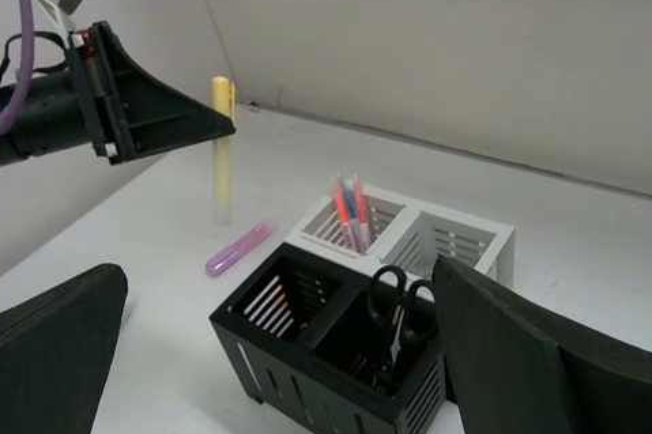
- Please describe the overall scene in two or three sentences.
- A black robotic gripper holds a yellow pen or highlighter above a white surface, where a pink-purple marker is lying. Nearby stand a black organizer containing black-handled scissors and a white organizer containing several pens. Dark gripper fingers are also visible at the lower left and right edges of the view.
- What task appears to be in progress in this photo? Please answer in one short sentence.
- A robot appears to be sorting pens and other stationery into desk organizers.
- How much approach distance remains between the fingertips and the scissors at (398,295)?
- Approximately 13.0 centimetres.
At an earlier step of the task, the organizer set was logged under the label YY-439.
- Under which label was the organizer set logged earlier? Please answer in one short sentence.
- The organizer set was logged under the label YY-439.
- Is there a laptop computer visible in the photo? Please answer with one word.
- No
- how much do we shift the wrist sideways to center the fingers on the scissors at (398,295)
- 8.4 centimetres to the right.
